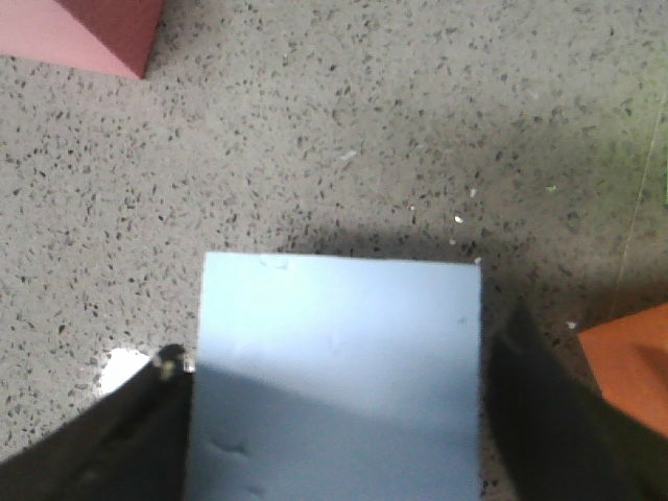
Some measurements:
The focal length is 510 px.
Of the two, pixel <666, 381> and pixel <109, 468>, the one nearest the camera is pixel <109, 468>.
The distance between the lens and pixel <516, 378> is 4 in.
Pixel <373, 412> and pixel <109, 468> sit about 2 in from each other.
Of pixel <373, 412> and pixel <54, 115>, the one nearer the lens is pixel <373, 412>.
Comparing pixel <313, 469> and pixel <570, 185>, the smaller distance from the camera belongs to pixel <313, 469>.
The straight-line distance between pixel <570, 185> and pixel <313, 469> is 5 in.
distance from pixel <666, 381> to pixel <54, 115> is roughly 8 in
